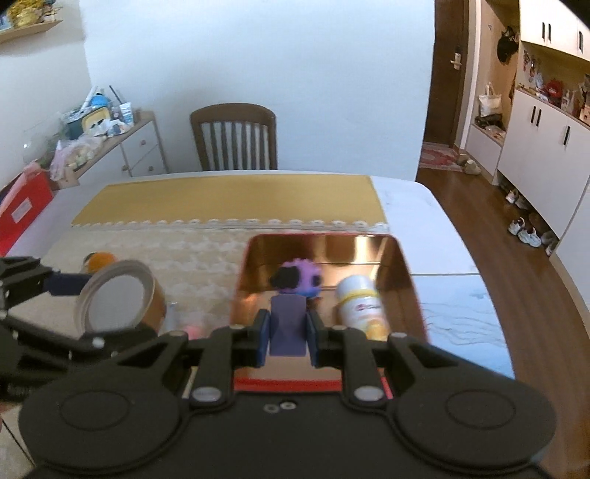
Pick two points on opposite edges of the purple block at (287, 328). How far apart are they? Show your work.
Real size ≈ 3.1 cm
Opposite edges: (287, 356), (288, 293)
Size in pixels = sqrt((288 - 287)^2 + (356 - 293)^2) = 63 px
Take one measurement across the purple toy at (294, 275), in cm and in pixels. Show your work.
Real size ≈ 5.0 cm
Opposite edges: (276, 272), (321, 281)
Size in pixels = sqrt((321 - 276)^2 + (281 - 272)^2) = 46 px
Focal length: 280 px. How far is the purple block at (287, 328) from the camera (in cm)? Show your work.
Distance = focal length * real size / size in pixels = 280 * 3.1 / 63 = 13.8 cm
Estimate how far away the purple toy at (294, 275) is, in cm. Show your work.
Distance = focal length * real size / size in pixels = 280 * 5.0 / 46 = 30.4 cm
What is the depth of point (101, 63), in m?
0.864
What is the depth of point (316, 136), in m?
1.164
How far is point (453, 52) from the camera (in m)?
1.815
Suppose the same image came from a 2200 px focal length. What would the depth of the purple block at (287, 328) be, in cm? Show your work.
Distance = focal length * real size / size in pixels = 2200 * 3.1 / 63 = 108.3 cm
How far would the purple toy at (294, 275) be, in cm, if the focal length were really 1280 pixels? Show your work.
Distance = focal length * real size / size in pixels = 1280 * 5.0 / 46 = 139.1 cm
